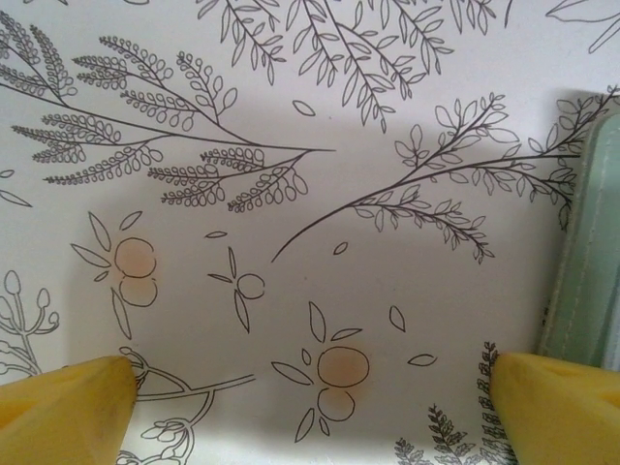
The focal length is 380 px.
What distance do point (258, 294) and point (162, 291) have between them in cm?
2.4

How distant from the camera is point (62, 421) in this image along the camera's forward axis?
0.069 meters

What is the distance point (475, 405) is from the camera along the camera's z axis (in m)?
0.093

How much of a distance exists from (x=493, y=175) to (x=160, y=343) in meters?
0.091

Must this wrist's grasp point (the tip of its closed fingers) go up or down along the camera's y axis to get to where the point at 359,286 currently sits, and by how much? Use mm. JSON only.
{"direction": "up", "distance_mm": 21}

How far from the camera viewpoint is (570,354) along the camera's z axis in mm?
86

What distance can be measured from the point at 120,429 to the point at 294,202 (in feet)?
0.221

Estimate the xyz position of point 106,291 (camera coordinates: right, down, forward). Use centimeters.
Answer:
(-5.2, 1.5, 9.4)

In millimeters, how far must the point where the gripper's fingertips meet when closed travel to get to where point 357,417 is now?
15

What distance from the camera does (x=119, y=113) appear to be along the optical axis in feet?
0.293

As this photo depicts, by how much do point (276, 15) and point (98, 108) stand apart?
1.87 inches

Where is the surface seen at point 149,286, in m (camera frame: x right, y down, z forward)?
(-0.041, 0.013, 0.093)

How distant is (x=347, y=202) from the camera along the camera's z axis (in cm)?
9.0

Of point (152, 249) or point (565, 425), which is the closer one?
point (565, 425)

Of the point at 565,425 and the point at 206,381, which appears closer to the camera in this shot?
the point at 565,425

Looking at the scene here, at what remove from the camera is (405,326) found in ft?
0.302

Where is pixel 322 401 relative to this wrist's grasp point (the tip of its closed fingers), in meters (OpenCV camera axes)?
(0.000, 0.008, 0.001)

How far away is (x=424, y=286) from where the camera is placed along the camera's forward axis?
0.091m

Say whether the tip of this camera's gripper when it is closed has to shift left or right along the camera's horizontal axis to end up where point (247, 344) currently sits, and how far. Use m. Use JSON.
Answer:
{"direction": "left", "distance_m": 0.018}

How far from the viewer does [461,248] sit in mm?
90

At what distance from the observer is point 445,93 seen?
0.283 ft

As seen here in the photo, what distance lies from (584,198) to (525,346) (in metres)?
0.037

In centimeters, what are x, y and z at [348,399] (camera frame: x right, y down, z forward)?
(0.9, 4.2, 9.5)

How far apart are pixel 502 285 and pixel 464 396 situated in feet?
0.097
